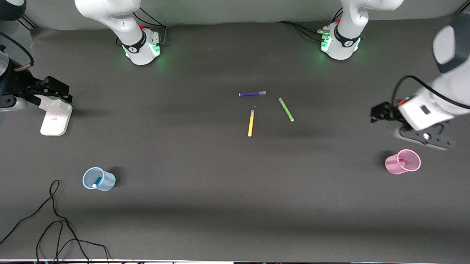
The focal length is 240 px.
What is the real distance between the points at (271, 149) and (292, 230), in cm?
34.5
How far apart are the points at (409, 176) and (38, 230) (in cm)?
156.5
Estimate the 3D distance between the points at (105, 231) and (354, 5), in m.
1.359
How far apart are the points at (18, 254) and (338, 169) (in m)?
1.371
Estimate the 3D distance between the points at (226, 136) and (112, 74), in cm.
69.7
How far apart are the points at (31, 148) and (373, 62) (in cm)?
172.6
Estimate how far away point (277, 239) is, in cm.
94.7
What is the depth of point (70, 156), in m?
1.108
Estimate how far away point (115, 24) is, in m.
1.026
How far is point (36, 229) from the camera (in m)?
0.999
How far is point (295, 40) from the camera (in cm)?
127.6
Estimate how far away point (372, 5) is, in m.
0.924
